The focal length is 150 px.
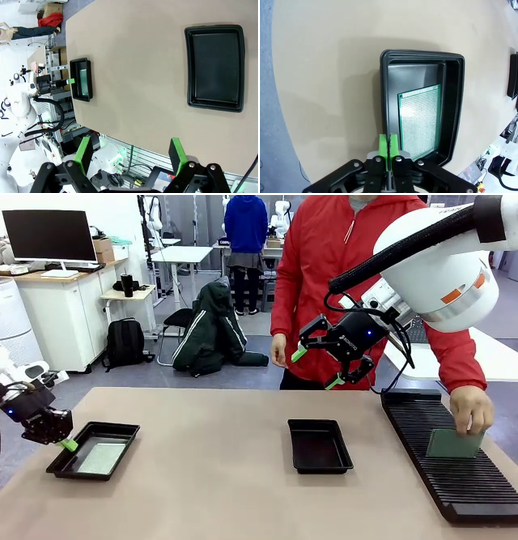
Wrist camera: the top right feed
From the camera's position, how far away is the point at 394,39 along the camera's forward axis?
0.163 meters

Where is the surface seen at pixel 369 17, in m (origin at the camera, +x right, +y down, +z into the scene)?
(-0.021, -0.090, 0.141)

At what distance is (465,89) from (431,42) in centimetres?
13.1

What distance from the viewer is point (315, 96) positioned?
5.37 inches

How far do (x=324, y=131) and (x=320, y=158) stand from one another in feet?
0.127

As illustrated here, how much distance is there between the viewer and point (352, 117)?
0.162m

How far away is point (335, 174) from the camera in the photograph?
8.1 cm

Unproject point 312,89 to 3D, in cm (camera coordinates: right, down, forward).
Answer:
(-7.8, -0.9, 13.3)

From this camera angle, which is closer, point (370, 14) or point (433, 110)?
point (370, 14)

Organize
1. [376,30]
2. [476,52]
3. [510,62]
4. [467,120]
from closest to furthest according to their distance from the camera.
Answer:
1. [376,30]
2. [476,52]
3. [467,120]
4. [510,62]

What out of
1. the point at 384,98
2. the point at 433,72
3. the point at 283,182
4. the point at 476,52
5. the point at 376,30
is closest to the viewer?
the point at 384,98

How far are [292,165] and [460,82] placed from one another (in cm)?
134.1

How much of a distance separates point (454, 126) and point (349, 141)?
160mm

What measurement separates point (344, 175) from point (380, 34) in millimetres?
142

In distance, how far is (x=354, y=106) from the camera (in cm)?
16.1

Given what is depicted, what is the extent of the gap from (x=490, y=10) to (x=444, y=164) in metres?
0.390

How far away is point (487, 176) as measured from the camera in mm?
2328

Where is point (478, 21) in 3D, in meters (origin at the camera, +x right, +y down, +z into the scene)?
(0.194, -0.167, 0.241)

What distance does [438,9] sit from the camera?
183 mm

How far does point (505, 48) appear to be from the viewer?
1.143ft

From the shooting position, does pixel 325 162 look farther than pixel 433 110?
No

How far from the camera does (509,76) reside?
1.363 feet
